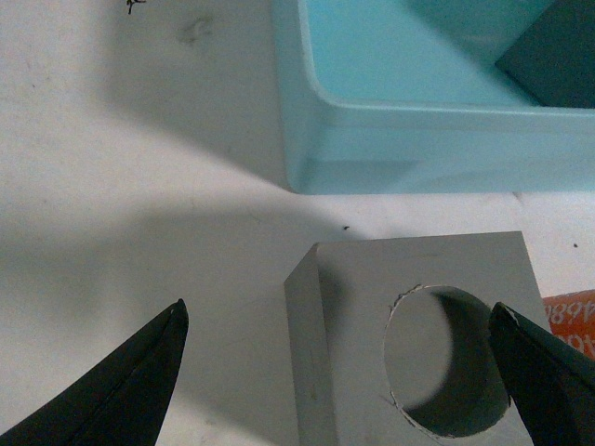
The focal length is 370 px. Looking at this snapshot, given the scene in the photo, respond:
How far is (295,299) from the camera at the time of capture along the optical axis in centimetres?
17.4

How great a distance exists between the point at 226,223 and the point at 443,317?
0.127m

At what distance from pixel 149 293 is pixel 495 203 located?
0.222m

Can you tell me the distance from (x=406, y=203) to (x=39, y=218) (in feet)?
0.693

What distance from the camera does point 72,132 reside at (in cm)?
21.5

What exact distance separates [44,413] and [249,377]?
13.4 cm

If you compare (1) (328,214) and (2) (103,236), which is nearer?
(2) (103,236)

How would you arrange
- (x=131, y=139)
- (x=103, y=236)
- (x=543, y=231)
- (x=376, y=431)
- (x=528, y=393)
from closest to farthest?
(x=528, y=393) < (x=376, y=431) < (x=103, y=236) < (x=131, y=139) < (x=543, y=231)

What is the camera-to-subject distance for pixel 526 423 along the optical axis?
3.44 inches

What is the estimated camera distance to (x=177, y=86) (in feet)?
0.777

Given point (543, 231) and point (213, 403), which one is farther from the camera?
point (543, 231)

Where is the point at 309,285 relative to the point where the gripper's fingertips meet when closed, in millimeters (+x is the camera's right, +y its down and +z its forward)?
(-4, 1, 41)

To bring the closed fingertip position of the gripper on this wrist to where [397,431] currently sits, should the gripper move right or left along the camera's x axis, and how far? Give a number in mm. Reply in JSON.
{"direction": "right", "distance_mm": 22}

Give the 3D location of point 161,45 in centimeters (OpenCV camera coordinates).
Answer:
(-9.1, -12.2, 24.5)

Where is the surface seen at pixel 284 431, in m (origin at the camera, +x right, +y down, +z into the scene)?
(-0.006, 0.101, 0.183)

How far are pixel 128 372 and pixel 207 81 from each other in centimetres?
21.2

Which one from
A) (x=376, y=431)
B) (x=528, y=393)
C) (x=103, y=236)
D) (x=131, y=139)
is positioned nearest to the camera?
(x=528, y=393)

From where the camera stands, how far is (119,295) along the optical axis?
0.191 meters

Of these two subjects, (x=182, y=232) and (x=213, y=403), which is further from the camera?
(x=182, y=232)

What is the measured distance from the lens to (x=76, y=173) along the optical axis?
0.681 feet

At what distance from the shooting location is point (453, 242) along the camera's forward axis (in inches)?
5.49

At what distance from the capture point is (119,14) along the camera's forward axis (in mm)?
247

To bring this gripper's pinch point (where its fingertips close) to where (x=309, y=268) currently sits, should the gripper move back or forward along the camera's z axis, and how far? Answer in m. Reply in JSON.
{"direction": "forward", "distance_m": 0.040}

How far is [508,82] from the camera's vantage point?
28.5 cm

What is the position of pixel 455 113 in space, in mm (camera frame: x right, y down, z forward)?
(58, -42, 136)

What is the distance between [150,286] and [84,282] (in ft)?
0.108

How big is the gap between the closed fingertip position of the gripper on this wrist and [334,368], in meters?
0.029
